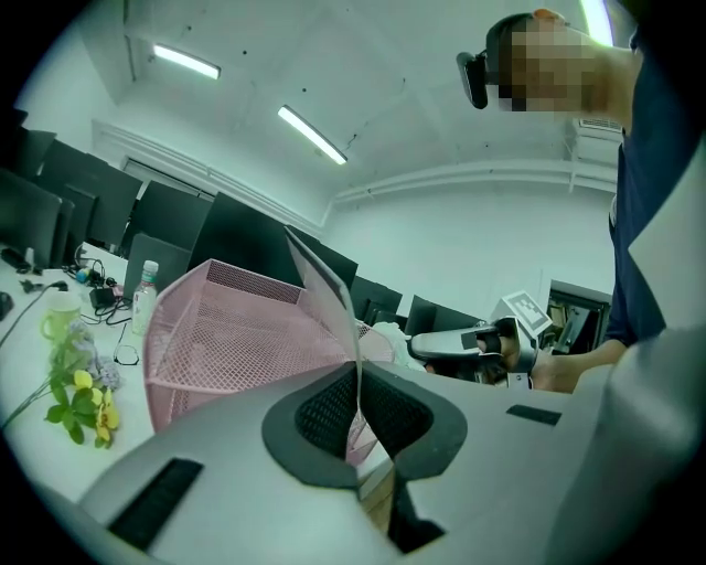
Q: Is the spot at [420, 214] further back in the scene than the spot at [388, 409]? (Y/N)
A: Y.
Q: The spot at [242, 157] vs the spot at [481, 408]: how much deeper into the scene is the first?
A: Depth-wise, the spot at [242, 157] exceeds the spot at [481, 408] by 206.8 cm.
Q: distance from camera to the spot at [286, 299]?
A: Seen from the camera, the spot at [286, 299] lies at a depth of 39.9 cm.
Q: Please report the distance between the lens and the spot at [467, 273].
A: The spot at [467, 273] lies at roughly 165.5 cm from the camera.
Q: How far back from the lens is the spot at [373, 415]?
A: The distance from the camera to the spot at [373, 415] comes out to 8.5 cm.
